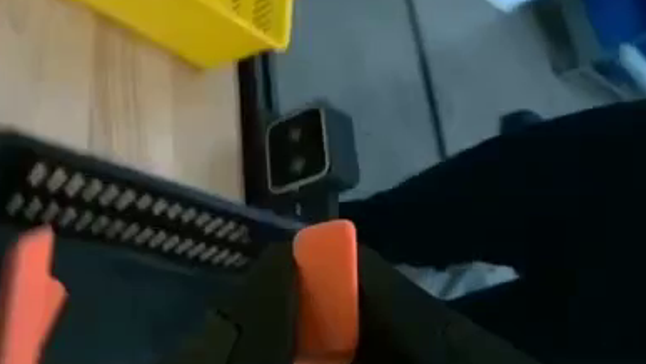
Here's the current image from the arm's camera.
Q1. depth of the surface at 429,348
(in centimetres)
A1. roughly 6.7 cm

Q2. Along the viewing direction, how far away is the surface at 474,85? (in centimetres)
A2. roughly 277.1 cm

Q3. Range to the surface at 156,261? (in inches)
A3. roughly 9.9 in

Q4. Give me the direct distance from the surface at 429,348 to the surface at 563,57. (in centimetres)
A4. roughly 398.4 cm

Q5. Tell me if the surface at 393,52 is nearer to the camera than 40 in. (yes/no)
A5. no

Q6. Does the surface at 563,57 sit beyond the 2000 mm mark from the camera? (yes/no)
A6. yes

